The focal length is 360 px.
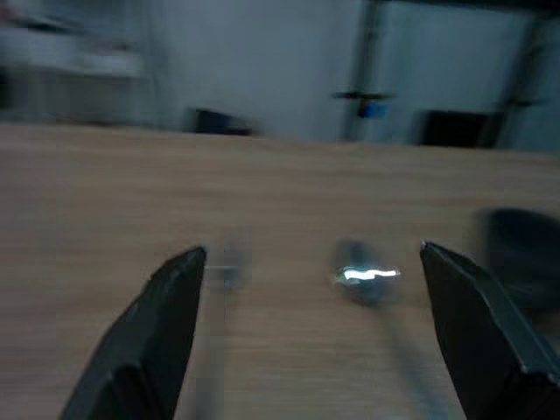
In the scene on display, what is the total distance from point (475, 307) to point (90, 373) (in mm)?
77

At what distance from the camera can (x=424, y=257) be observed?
107 mm

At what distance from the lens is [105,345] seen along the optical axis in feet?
0.214

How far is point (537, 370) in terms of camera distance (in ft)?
0.200

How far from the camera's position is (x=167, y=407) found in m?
0.072

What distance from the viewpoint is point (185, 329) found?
0.284 ft

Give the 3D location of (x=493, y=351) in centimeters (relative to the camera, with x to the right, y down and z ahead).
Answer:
(4.1, 2.8, 7.0)

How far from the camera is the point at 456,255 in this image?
0.313 feet

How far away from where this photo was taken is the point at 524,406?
63 millimetres

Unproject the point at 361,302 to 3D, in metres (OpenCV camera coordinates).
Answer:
(0.063, 0.074, 0.289)

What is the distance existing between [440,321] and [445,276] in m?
0.012

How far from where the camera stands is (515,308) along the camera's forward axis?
0.073 metres

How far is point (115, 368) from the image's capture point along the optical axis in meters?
0.061

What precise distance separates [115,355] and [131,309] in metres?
0.012

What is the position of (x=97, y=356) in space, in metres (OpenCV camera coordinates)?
(-0.033, 0.026, 0.063)
